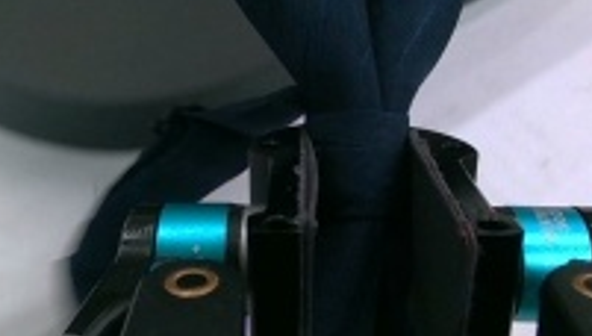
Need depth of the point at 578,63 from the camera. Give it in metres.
0.252
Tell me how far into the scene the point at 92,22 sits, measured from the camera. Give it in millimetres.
218
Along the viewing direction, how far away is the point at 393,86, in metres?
0.088
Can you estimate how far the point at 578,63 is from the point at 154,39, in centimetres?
16.4
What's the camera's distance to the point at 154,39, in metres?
0.219
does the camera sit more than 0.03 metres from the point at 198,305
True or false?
True.
